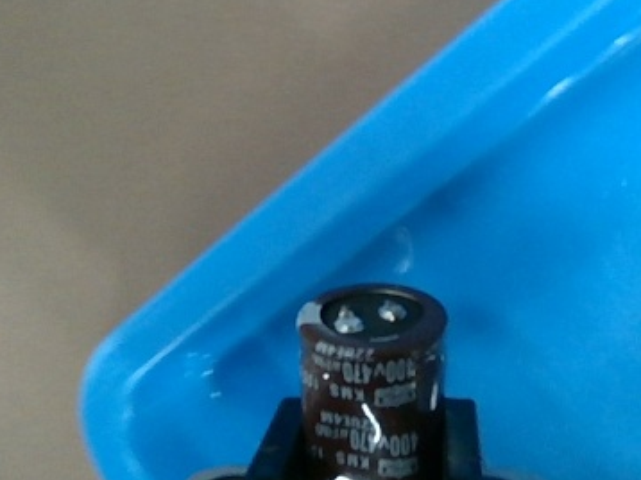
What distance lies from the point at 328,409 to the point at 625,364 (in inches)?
3.19

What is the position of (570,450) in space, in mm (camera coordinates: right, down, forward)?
(67, 56, 181)

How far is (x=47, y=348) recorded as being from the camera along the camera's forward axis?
237 mm

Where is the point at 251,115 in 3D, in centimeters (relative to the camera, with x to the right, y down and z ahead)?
(-1.8, -3.3, 18.7)

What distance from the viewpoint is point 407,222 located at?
6.98 inches

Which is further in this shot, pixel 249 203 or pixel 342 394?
pixel 249 203

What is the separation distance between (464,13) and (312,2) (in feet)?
0.13

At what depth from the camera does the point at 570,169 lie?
158mm

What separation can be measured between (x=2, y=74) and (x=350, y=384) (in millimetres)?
144

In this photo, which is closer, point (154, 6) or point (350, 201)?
point (350, 201)

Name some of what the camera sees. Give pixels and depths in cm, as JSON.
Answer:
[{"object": "dark brown electrolytic capacitor", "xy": [371, 409], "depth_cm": 13.4}]

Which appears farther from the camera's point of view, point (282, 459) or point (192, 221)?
point (192, 221)

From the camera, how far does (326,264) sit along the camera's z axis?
0.592 ft

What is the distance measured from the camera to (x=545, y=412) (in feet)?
0.59

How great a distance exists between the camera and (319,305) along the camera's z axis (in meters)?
0.14

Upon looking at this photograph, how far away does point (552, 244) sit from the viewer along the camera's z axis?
16.6cm

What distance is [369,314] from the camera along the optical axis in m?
0.14

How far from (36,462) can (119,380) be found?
0.09m
